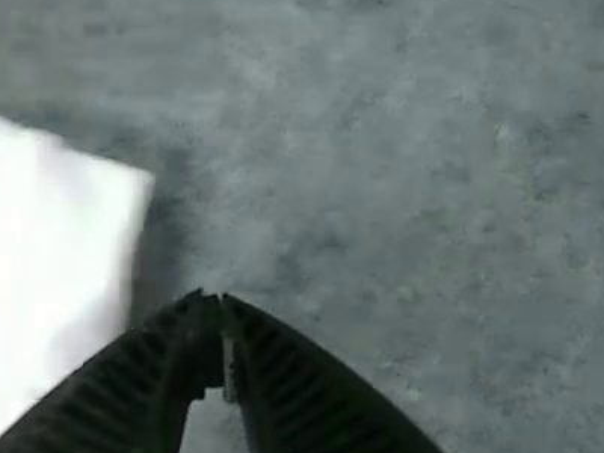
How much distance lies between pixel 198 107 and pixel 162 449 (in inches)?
3.05

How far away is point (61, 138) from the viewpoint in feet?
0.47

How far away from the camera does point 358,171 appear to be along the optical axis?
15.7 centimetres

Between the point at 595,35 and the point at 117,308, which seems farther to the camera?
the point at 595,35

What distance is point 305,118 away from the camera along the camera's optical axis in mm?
153

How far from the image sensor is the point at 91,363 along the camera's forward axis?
0.351 ft

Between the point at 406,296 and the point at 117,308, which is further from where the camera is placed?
the point at 406,296

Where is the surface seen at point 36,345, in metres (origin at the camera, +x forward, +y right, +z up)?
(0.132, -0.051, -0.023)

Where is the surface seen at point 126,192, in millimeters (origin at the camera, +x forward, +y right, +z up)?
(133, -34, 7)

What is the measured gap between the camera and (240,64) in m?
0.15

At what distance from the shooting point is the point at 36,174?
13.2 cm

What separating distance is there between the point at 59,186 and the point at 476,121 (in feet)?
0.31

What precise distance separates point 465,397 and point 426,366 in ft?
0.04

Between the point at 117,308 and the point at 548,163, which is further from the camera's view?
the point at 548,163

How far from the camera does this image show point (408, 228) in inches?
6.36

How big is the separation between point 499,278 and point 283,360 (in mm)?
77

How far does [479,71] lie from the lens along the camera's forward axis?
0.16m

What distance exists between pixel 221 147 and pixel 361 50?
0.04 metres

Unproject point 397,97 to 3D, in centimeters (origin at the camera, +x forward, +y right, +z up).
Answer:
(15.9, 2.2, 3.0)

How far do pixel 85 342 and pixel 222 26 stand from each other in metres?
0.07

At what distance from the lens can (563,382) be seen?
0.568ft
